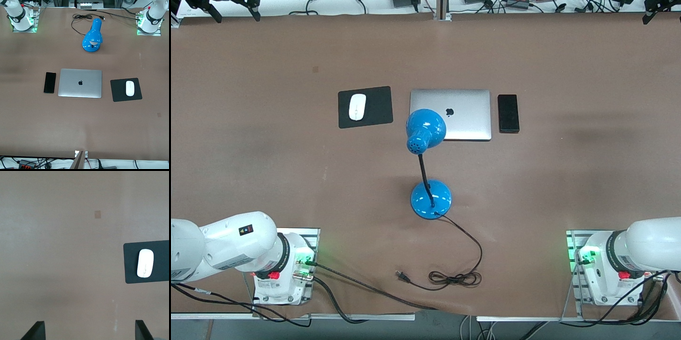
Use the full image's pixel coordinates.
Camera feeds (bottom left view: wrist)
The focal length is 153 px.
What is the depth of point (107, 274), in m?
0.618
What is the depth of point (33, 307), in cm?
63.8
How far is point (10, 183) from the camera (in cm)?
58.4
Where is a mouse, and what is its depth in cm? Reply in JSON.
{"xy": [145, 262], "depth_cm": 59.0}
